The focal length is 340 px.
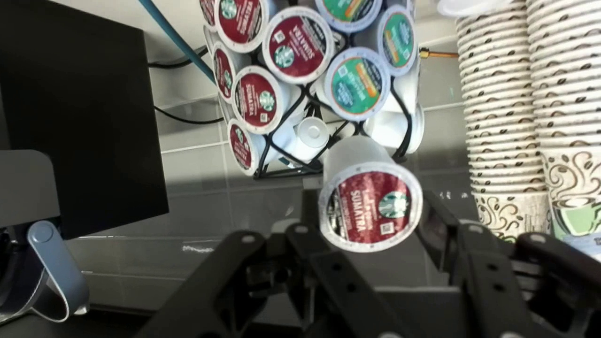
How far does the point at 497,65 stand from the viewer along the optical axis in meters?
0.391

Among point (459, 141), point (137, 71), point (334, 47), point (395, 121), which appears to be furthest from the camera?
point (137, 71)

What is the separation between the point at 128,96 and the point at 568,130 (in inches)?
23.69

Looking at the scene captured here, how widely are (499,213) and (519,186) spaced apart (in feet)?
0.124

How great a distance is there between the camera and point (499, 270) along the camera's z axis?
0.094 meters

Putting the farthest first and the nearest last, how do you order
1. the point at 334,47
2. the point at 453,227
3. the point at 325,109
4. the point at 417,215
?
the point at 325,109, the point at 334,47, the point at 417,215, the point at 453,227

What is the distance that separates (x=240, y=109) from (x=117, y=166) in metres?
0.364

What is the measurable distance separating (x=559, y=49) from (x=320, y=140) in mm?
251

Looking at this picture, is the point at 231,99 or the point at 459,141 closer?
the point at 231,99

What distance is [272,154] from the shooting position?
281 millimetres

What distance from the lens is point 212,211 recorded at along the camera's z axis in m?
0.792

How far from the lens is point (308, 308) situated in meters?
0.106

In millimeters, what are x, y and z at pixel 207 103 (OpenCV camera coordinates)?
(-210, -147, 759)

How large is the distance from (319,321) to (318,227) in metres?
0.046

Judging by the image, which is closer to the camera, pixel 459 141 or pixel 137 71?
pixel 459 141

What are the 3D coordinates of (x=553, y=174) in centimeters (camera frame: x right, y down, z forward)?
(25.0, 0.4, 34.4)

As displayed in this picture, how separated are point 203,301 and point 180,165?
777 mm

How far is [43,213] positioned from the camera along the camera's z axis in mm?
443

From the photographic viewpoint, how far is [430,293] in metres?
0.095

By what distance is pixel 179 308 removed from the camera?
8.6 cm

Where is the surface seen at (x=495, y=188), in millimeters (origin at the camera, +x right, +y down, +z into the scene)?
(225, 21, 403)

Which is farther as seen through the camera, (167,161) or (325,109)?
(167,161)

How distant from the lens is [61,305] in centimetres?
48.9
